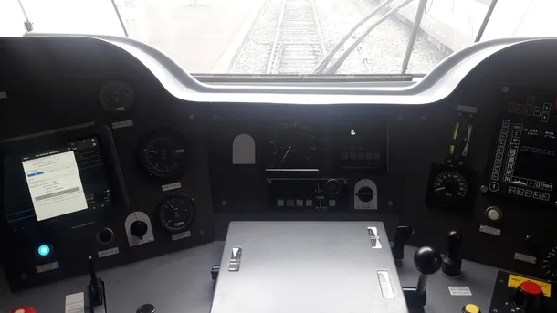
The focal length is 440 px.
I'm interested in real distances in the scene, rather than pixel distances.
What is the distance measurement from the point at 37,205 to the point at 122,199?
0.26 metres

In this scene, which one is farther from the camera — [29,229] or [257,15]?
[257,15]

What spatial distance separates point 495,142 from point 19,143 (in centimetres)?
156

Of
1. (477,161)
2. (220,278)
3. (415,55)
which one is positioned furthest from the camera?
(415,55)

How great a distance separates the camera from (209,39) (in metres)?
2.03

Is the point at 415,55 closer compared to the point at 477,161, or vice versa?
the point at 477,161

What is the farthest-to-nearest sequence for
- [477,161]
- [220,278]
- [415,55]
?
[415,55]
[477,161]
[220,278]

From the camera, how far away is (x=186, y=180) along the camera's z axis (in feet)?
5.51

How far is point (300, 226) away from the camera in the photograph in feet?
5.02

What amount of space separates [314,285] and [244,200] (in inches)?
22.7

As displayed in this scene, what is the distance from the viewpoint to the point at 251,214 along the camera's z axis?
1.75 metres

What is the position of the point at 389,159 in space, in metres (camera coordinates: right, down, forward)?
(0.42, 0.01, 1.65)

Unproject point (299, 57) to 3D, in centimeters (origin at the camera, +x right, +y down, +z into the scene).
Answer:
(9, -44, 195)

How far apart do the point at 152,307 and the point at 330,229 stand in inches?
24.9

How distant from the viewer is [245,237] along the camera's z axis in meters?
1.46

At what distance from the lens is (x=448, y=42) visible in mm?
1927

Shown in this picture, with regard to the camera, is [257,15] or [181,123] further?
[257,15]

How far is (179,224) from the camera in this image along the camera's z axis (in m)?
1.69

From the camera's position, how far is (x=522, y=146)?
146 cm

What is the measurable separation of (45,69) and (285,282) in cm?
101

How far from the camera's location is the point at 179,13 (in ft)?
6.61

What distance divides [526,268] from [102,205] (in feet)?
4.89

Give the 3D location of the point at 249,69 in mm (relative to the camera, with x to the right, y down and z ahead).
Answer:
(-128, -387, 1974)
